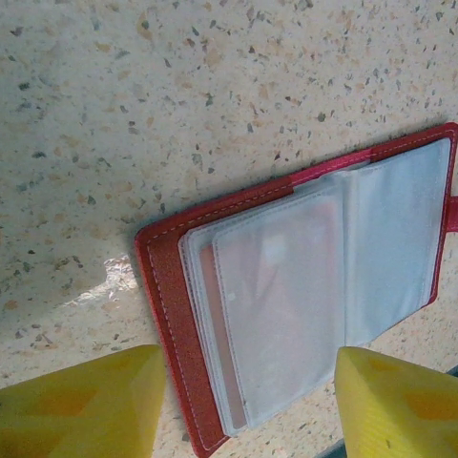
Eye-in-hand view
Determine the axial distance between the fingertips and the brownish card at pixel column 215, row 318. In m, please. 0.031 metres
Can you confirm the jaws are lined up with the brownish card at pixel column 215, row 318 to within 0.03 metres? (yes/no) yes
